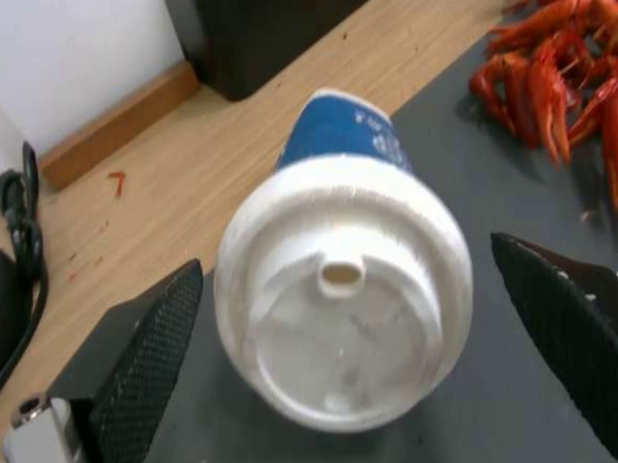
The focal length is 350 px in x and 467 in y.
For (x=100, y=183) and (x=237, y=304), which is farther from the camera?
(x=100, y=183)

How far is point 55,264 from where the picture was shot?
27.9 cm

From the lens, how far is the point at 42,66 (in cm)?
29.3

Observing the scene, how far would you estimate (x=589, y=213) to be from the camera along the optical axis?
7.35 inches

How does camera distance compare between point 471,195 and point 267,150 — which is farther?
point 267,150

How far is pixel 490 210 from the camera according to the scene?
205 mm

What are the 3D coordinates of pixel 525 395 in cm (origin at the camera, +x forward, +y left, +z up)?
(15.0, -9.5, -5.4)

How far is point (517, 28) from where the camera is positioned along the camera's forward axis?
25.6 centimetres

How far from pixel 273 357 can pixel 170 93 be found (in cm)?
30.7

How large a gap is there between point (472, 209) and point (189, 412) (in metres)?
0.183

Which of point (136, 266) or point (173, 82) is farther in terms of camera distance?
point (173, 82)

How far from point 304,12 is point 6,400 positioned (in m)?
0.327

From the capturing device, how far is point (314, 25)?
0.357 metres

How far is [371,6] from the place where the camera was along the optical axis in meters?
0.388

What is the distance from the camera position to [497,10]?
322 millimetres

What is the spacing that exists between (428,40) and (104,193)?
1.043 feet

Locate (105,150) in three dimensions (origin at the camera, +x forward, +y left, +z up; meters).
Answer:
(0.342, 0.200, 0.059)

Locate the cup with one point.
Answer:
(341, 302)
